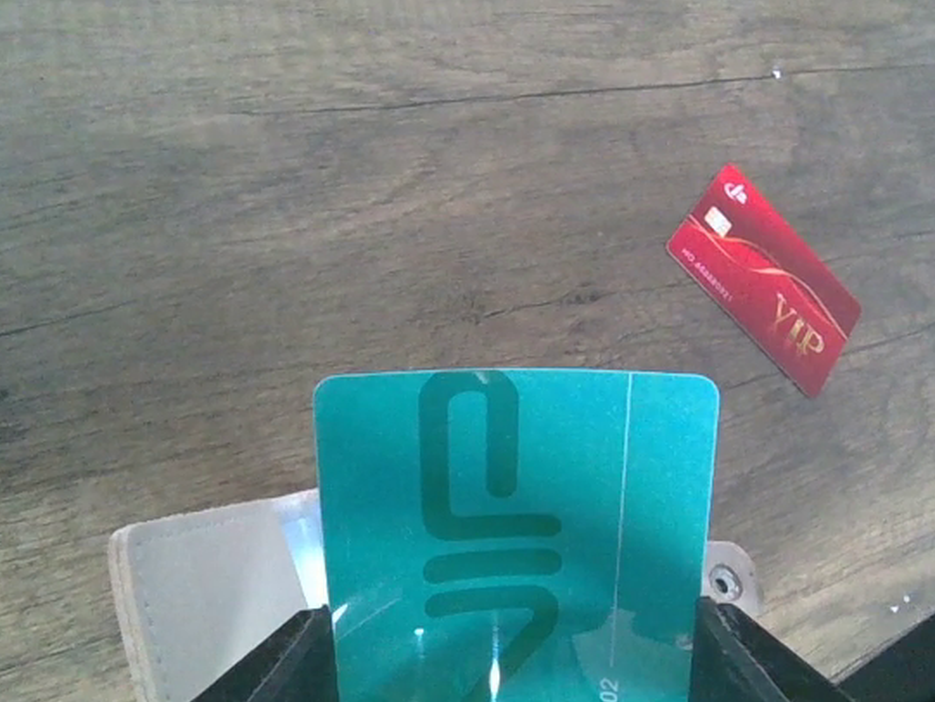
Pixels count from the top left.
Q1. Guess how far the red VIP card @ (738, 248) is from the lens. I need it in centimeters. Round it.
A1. That's 26 cm.

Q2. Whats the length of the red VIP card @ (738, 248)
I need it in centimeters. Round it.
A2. Roughly 9 cm.

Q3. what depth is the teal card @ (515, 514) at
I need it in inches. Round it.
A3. The camera is 4 in from the teal card @ (515, 514).

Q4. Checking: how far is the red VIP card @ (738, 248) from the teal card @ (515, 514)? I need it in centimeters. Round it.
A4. ~20 cm

